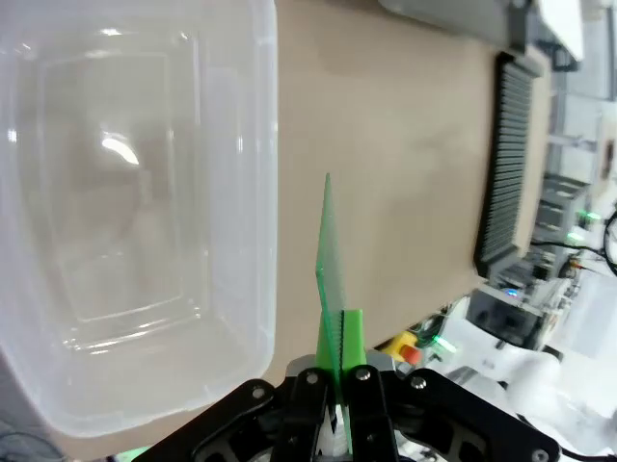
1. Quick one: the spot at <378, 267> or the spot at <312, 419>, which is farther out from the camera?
My answer is the spot at <378, 267>.
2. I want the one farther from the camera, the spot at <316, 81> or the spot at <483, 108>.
The spot at <483, 108>, by depth.
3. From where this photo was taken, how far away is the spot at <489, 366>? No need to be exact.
It's about 830 mm away.
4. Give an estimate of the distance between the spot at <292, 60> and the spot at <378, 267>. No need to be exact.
Just about 315 mm.
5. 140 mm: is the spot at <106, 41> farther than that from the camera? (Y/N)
Y
